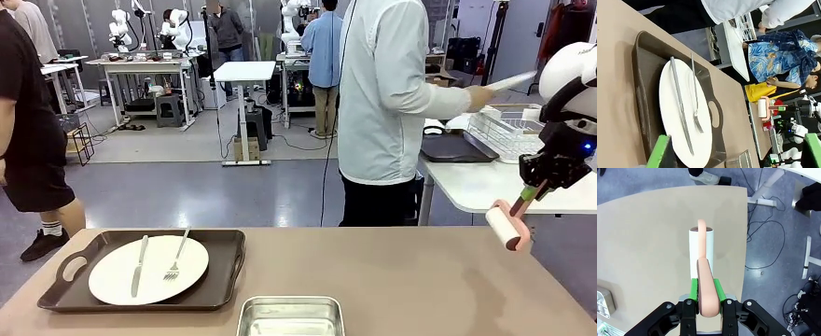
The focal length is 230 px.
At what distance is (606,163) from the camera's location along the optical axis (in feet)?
0.928

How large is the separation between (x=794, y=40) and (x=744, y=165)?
1.554 m

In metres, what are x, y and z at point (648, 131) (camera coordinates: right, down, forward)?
(-0.099, 0.077, 0.366)

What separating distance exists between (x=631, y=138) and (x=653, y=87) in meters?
0.125

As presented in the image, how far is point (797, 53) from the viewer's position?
1.984m

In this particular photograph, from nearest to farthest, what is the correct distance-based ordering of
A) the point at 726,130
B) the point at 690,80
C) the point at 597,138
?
the point at 597,138
the point at 690,80
the point at 726,130

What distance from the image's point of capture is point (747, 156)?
0.853 meters

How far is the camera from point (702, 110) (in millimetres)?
621

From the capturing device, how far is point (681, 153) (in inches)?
17.93

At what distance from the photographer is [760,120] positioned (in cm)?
260.4

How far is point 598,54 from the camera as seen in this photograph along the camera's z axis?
1.063 ft

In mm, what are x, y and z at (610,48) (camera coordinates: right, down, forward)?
(-161, -56, 356)

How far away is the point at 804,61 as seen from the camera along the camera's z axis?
76.77 inches

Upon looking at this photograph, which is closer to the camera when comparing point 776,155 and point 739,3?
point 739,3

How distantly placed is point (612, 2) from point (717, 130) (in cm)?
47.6

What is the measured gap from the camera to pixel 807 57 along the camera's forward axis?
1945mm

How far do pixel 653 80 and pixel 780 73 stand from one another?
1.812 metres

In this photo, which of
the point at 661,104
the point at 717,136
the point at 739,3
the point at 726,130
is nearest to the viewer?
the point at 661,104

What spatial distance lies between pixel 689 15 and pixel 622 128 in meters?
0.906

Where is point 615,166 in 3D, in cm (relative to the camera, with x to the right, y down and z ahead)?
(-13.3, 11.5, 29.7)

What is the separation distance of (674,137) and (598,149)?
0.633 feet

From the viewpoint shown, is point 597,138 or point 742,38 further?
point 742,38

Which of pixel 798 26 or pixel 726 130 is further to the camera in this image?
pixel 798 26
